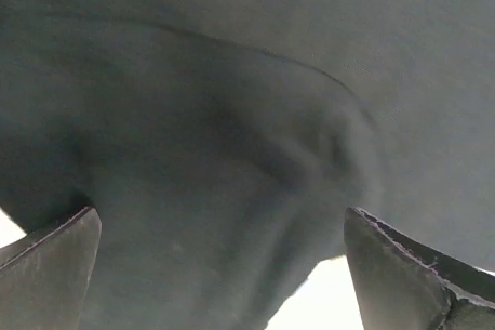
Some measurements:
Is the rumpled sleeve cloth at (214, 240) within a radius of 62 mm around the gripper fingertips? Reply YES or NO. YES.
